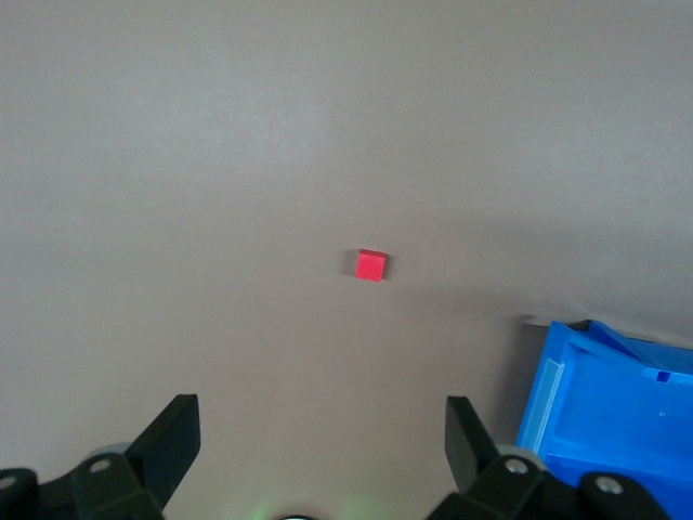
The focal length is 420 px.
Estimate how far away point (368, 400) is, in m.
0.650
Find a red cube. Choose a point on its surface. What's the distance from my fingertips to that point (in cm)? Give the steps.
Where the fingertips would meet: at (323, 423), depth ≈ 16.4 cm
Red cube: at (371, 260), depth ≈ 57.3 cm
Ahead = object depth − fingertip depth = 57.3 − 16.4 = 40.9 cm
Right of the fingertips ≈ 4.1 cm
Down from the fingertips ≈ -6.8 cm
Total distance = √(ahead² + right² + down²) = √(40.9² + 4.1² + (-6.8)²) = 41.7 cm
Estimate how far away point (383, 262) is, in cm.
60.3
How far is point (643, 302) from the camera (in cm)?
58.4
